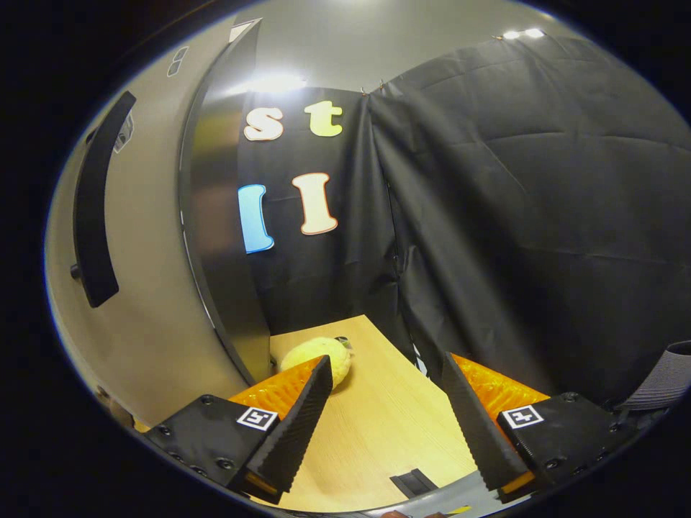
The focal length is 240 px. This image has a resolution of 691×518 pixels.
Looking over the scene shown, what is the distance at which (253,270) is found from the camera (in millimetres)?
843

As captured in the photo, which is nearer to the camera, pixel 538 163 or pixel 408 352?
pixel 538 163

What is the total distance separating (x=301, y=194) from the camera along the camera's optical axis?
93.6 centimetres

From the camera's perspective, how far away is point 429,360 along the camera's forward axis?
864mm

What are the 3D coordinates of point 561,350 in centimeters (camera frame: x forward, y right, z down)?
(37.5, 58.5, 29.5)

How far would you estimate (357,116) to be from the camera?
102.6cm

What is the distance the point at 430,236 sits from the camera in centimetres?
80.2

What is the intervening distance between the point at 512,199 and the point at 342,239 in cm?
72.5

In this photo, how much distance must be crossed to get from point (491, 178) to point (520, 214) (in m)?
0.153

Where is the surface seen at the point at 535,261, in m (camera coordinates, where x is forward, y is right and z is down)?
(0.450, 0.491, 0.004)

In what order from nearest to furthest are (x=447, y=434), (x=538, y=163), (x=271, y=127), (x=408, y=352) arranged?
(x=447, y=434) → (x=538, y=163) → (x=271, y=127) → (x=408, y=352)

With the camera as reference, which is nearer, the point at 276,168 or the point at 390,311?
the point at 276,168

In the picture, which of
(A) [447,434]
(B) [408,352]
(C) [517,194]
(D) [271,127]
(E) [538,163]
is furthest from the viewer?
(B) [408,352]

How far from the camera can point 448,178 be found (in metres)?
0.683

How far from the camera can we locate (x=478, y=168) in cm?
56.1

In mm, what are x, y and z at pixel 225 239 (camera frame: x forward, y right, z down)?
(403, -235, -44)

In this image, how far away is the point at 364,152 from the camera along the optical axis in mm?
1026

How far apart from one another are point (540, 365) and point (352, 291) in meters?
0.862

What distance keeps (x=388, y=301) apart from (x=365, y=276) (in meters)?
0.173

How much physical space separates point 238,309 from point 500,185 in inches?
28.80

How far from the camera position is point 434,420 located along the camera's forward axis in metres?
0.337

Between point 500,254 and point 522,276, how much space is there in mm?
104
